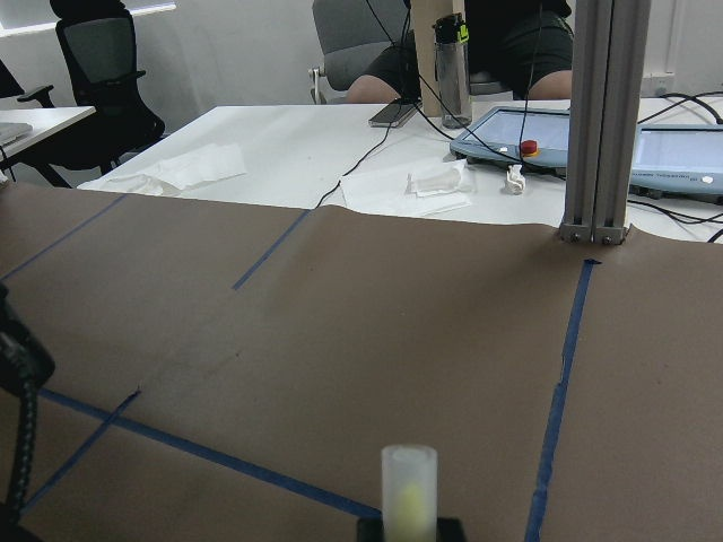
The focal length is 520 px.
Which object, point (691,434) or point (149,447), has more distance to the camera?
point (149,447)
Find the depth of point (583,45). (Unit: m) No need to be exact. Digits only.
0.48
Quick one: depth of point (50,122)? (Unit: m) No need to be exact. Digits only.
1.90
